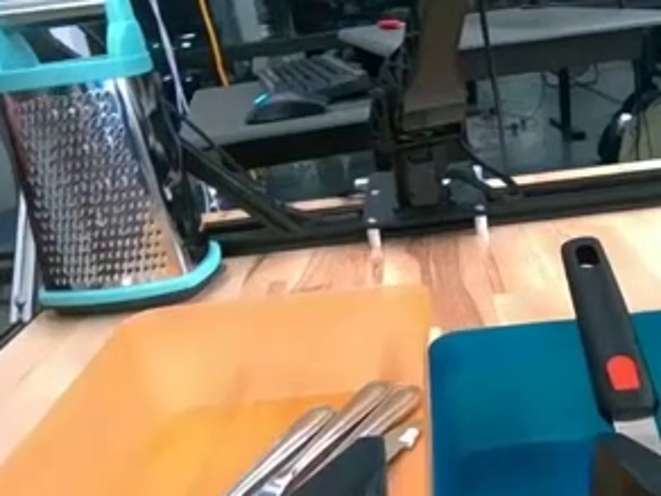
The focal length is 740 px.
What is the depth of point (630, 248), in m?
0.642
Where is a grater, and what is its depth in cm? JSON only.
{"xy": [127, 254], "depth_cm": 63.8}
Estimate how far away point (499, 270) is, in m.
0.630
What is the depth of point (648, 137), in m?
2.738
